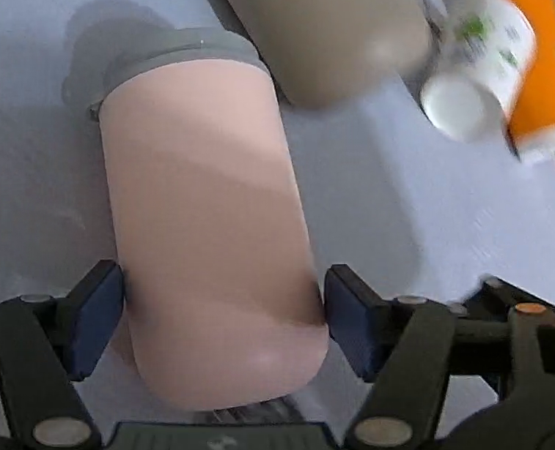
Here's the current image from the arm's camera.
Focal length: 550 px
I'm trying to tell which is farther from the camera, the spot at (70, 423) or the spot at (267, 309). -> spot at (267, 309)
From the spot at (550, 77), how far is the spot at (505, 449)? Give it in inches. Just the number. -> 14.4
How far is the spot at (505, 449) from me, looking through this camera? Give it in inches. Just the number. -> 2.4
